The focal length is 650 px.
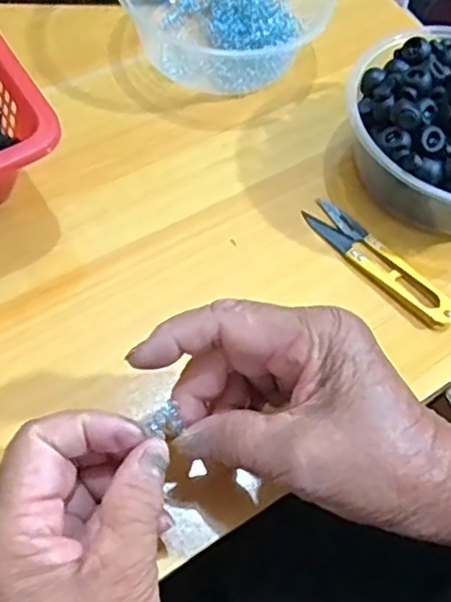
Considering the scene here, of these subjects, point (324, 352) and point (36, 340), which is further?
point (36, 340)

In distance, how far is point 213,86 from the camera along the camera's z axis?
0.438m

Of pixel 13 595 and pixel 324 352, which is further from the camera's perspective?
pixel 324 352

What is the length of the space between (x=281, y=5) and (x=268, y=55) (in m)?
0.044

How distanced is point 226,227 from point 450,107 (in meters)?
0.146

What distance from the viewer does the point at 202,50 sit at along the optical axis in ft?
1.465

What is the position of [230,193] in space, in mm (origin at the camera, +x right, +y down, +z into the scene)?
(3, -67, 402)

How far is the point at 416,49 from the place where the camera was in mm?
393

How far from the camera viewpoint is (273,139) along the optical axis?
42.4cm

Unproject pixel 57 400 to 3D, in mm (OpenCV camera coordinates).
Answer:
(-86, 51, 331)

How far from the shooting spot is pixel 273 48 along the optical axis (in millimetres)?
445

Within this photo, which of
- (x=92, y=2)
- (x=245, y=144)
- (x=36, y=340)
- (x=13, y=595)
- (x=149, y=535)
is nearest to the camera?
(x=13, y=595)

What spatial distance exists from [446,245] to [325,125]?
0.372ft

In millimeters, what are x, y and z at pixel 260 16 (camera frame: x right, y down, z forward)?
(25, -202, 451)

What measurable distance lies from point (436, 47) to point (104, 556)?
34.9 centimetres

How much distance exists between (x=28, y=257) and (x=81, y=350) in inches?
2.63

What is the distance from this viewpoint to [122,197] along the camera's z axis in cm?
39.4

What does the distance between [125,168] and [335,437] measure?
233 mm

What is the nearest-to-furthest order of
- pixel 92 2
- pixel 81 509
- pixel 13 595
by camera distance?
1. pixel 13 595
2. pixel 81 509
3. pixel 92 2

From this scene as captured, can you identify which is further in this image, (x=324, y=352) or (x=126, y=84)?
(x=126, y=84)

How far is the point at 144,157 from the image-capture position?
0.410 m

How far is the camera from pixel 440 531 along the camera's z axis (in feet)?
0.823

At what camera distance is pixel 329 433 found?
248mm
